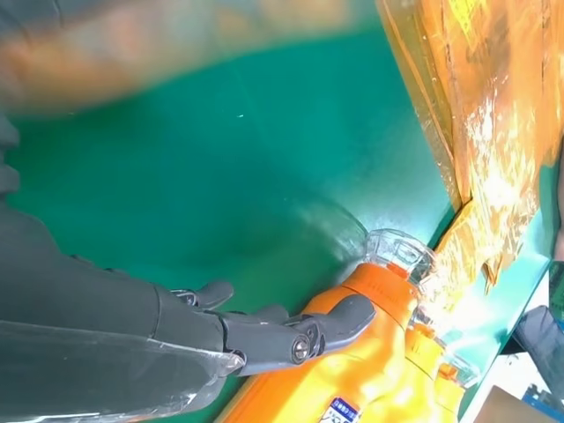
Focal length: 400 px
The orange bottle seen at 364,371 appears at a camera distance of 24.7 cm.
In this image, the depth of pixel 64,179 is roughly 16.8 cm.
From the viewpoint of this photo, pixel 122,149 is 18.0 cm away.
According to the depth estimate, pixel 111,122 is 17.3 cm from the camera.
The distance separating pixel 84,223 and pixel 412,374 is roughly 29.5 cm.
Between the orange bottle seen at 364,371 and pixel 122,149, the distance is 19.2 cm.
